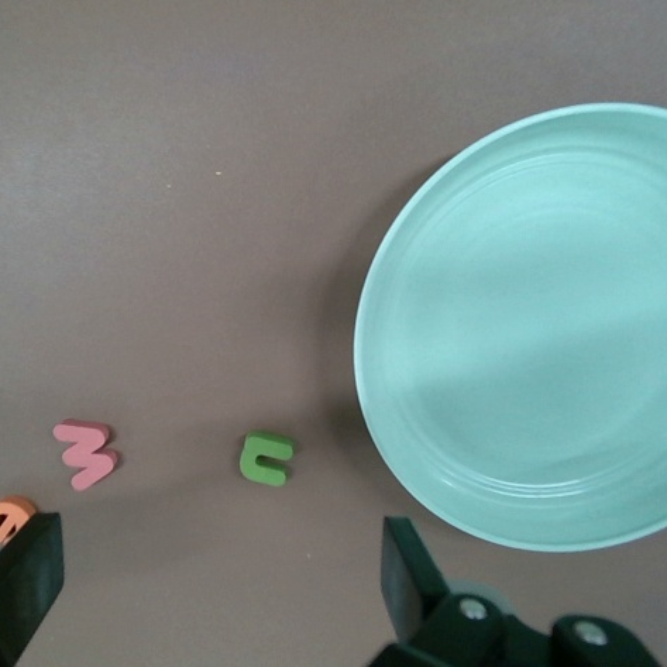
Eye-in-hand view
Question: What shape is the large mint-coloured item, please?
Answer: Round, partly cut off by the photo's edge

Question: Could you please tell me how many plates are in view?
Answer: There is one plate in view.

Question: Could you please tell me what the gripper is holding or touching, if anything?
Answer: The gripper does not appear to be holding anything, though an orange piece is partly hidden behind its left jaw.

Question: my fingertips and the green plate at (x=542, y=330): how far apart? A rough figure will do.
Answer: roughly 179 mm

